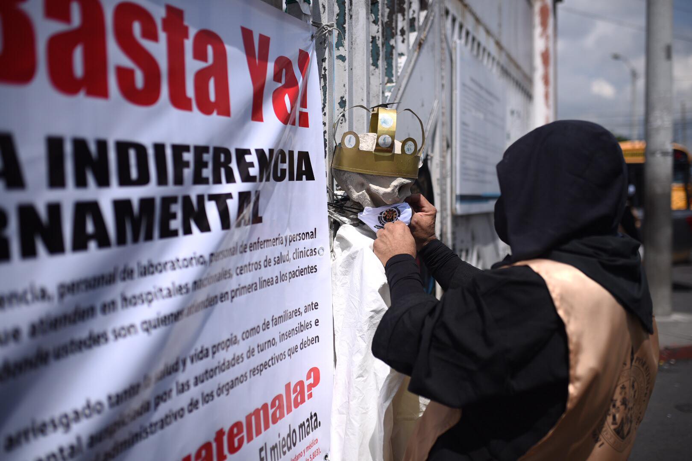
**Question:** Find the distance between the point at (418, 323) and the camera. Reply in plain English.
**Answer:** The point at (418, 323) sits 4.0 ft from the camera.

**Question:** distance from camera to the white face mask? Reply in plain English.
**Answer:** By my estimate, the white face mask is 5.2 ft from the camera.

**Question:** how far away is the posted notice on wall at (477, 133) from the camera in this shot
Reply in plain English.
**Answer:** In this image, the depth of the posted notice on wall at (477, 133) is roughly 10.8 ft.

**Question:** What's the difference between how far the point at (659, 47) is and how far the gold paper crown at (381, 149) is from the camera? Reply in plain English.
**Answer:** The front-to-back separation from the gold paper crown at (381, 149) back to the point at (659, 47) is 8.2 ft.

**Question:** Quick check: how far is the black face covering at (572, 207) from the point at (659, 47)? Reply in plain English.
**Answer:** The vector from the black face covering at (572, 207) to the point at (659, 47) has a length of 11.2 ft.

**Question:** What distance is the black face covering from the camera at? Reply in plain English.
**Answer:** By my estimate, the black face covering is 3.8 ft from the camera.

